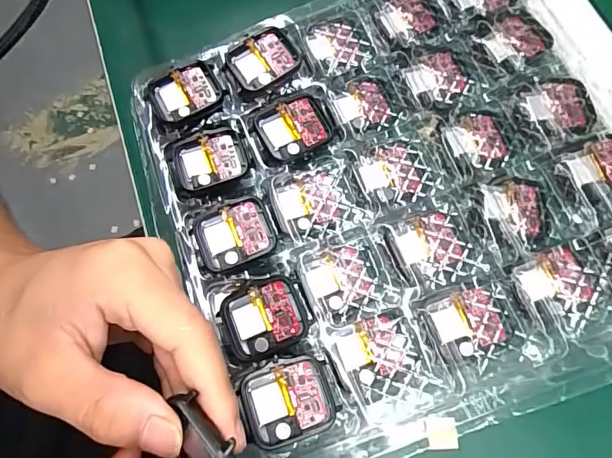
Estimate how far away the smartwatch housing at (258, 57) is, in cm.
28.2
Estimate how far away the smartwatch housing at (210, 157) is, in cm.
27.0
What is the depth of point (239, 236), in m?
0.246
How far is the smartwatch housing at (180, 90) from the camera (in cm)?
27.9
